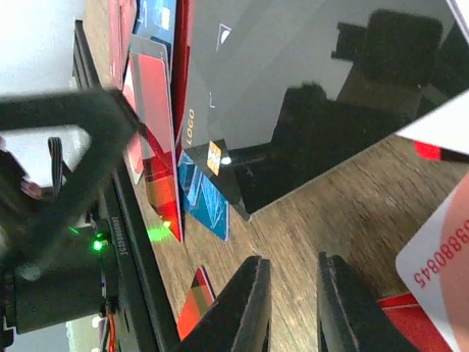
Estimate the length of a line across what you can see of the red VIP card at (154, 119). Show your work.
Actual size ≈ 9.2 cm
Opposite edges: (146, 39), (166, 223)
Apparent size = √((166 − 146)² + (223 − 39)²) = 185 px
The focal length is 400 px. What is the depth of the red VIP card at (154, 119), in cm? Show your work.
Depth = focal length × actual size ÷ apparent size = 400 × 9.2 ÷ 185 = 19.9 cm
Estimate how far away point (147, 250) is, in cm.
25.0
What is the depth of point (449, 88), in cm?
6.9
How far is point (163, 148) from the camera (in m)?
0.193
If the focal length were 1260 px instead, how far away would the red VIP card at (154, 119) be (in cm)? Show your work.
Depth = focal length × actual size ÷ apparent size = 1260 × 9.2 ÷ 185 = 62.7 cm
